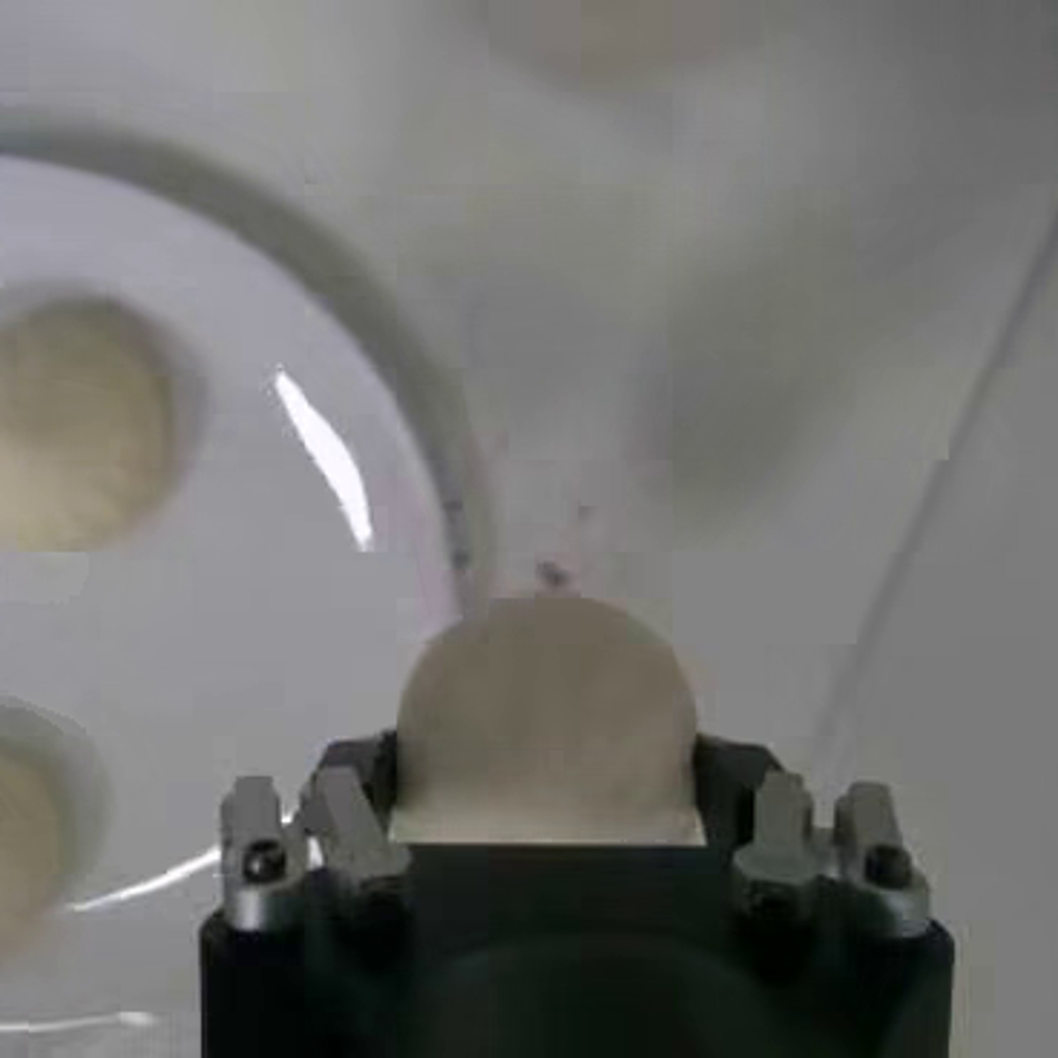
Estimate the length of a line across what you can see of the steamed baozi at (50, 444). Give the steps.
Actual size ≈ 8.4 cm
Endpoints: (31, 308), (66, 550)
Size in pixels = √((66 - 31)² + (550 - 308)²) = 245 px
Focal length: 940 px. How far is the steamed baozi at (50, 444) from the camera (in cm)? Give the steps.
Depth = focal length · actual size / size in pixels = 940 · 8.4 / 245 = 32.2 cm
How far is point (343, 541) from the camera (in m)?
0.37
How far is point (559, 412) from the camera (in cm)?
39.0
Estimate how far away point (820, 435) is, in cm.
42.0
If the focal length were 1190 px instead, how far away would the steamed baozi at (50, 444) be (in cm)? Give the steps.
Depth = focal length · actual size / size in pixels = 1190 · 8.4 / 245 = 40.8 cm
